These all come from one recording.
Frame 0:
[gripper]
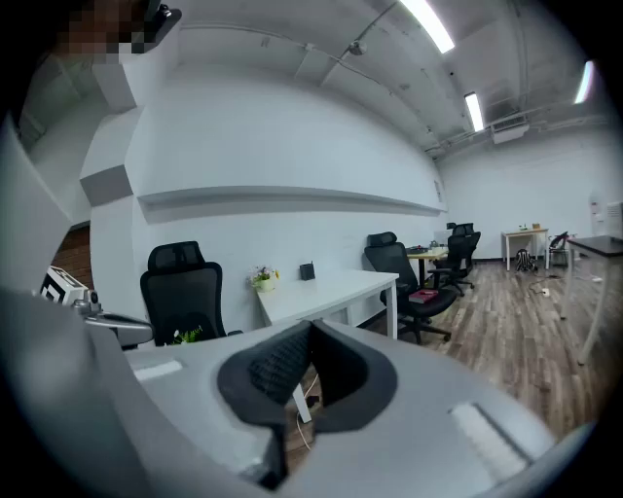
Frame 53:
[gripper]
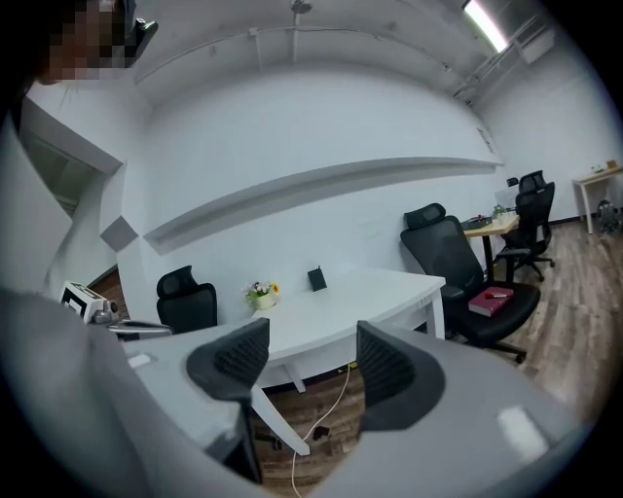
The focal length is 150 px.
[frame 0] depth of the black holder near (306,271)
Depth: 1.12m.
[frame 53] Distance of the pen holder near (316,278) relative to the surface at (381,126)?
Roughly 1.32m in a straight line.
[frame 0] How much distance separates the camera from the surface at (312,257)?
It's about 1.27m away.
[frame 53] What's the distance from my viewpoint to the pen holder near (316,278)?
Maybe 0.87m.
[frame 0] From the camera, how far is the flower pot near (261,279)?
0.94m, roughly.
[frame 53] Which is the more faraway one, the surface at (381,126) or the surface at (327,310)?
Probably the surface at (381,126).
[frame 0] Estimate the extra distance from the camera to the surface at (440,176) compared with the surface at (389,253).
The gap is 1.62m.
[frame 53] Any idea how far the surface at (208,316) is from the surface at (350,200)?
~1.22m
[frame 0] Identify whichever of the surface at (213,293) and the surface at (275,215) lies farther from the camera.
The surface at (275,215) is farther.
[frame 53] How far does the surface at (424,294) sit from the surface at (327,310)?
0.35m
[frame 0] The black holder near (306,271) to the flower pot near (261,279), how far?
approx 0.34m
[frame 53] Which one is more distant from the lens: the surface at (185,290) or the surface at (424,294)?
The surface at (185,290) is further.
